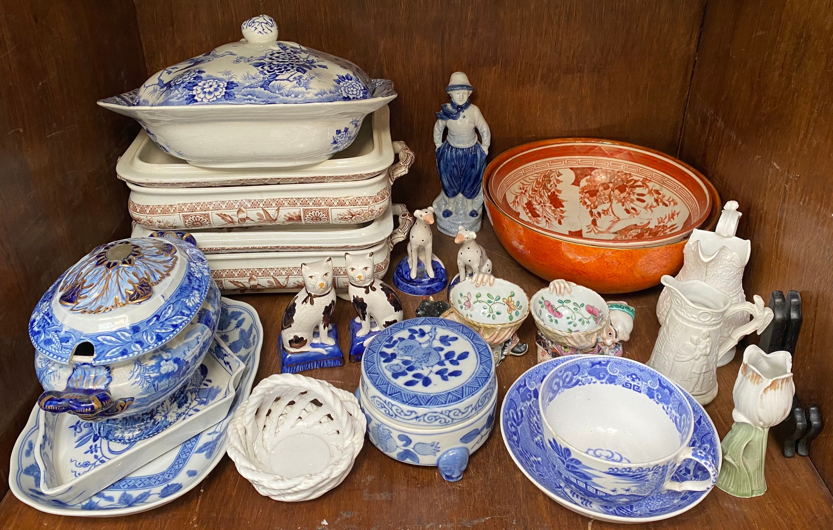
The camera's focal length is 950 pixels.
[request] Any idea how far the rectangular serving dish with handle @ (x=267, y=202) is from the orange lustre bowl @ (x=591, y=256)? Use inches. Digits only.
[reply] 13.4
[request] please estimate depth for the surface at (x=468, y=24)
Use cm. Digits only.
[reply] 110.7
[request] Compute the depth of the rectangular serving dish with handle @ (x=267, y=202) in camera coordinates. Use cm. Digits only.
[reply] 98.7
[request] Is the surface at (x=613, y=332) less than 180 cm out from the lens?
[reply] Yep.
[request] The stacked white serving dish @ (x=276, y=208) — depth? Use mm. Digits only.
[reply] 990
